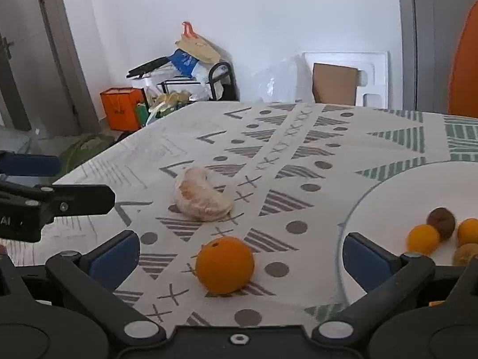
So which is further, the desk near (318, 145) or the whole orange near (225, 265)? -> the desk
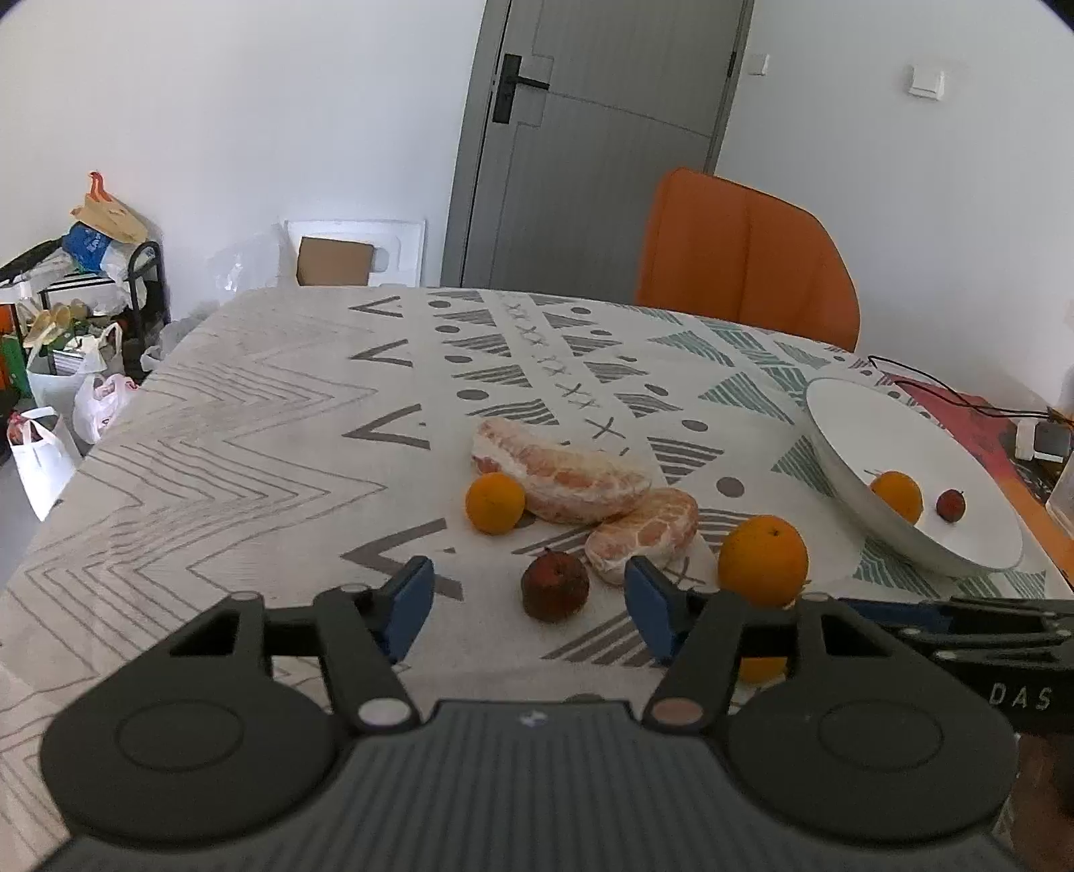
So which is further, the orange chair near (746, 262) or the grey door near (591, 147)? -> the grey door
